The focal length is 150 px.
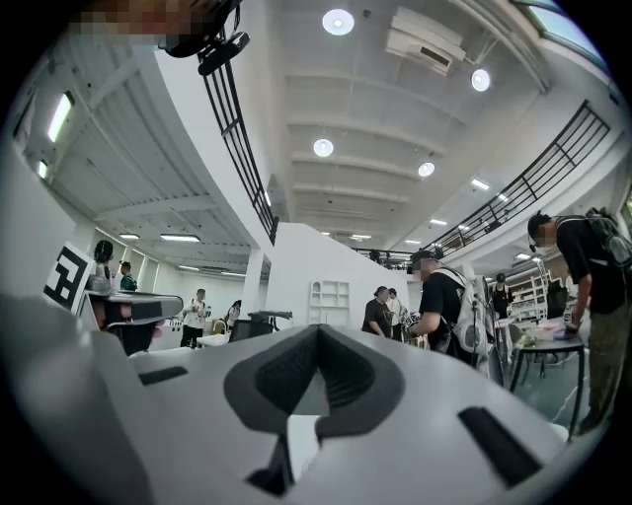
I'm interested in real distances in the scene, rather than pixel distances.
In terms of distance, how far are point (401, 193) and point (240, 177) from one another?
296.35 inches

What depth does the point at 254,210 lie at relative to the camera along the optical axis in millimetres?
2757

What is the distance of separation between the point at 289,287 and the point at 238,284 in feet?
11.03

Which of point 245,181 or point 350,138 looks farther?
point 350,138

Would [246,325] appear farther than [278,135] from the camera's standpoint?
No

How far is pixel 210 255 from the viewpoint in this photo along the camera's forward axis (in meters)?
4.76

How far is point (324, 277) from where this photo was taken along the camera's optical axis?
13.587ft

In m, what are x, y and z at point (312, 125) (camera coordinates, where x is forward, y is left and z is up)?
(4.205, 0.212, 4.351)

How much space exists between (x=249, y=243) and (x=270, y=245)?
94.2 cm

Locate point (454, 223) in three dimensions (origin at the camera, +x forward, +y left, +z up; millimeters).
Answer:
(6989, -8130, 1726)

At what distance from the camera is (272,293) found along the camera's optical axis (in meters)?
3.93

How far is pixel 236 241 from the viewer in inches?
142.06

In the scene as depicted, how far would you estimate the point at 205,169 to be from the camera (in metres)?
1.25

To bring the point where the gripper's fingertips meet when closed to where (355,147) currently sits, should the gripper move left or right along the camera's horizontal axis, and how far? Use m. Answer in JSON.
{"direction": "right", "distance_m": 1.391}

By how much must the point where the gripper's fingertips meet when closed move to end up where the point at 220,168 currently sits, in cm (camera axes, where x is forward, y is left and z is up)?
(138.7, 119.8, 108.9)

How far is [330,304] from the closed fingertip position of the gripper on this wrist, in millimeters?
3972

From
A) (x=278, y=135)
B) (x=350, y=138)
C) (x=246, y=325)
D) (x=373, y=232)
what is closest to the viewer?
(x=246, y=325)

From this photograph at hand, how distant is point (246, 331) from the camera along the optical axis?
1.62 metres

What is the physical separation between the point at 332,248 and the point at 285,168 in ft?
11.17

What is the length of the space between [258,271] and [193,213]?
6.142 feet

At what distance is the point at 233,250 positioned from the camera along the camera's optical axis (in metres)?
3.79

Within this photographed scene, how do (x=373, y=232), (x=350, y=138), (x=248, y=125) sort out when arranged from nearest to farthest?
1. (x=248, y=125)
2. (x=350, y=138)
3. (x=373, y=232)

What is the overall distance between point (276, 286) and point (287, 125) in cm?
533.4

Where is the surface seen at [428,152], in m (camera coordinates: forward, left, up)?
(4.491, -4.375, 4.005)

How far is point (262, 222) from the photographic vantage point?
375.0cm

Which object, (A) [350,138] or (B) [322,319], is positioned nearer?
(B) [322,319]

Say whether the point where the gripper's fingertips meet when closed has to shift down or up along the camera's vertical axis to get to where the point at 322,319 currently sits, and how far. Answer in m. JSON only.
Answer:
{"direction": "down", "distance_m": 1.690}
